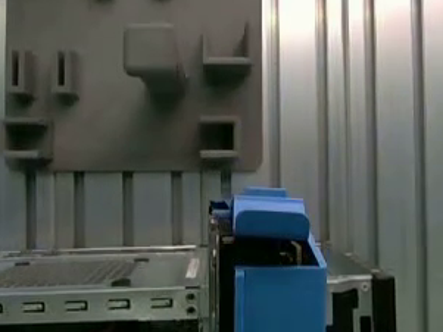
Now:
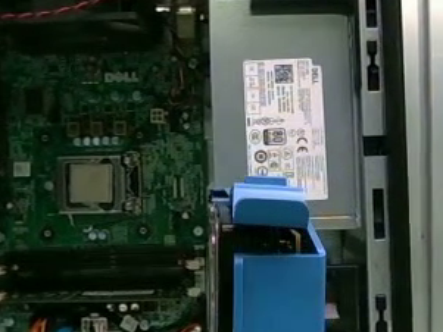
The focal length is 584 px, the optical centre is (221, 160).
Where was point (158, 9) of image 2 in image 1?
hidden
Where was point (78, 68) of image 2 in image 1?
hidden
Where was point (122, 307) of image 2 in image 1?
out of view
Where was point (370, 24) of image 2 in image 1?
out of view
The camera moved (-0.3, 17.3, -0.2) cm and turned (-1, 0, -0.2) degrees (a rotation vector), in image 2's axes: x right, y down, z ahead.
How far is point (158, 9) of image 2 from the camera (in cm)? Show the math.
In image 1: hidden, so can't triangulate
Depth ≈ 37.3 cm
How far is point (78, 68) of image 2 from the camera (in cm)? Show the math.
In image 1: hidden, so can't triangulate
Depth ≈ 45.6 cm
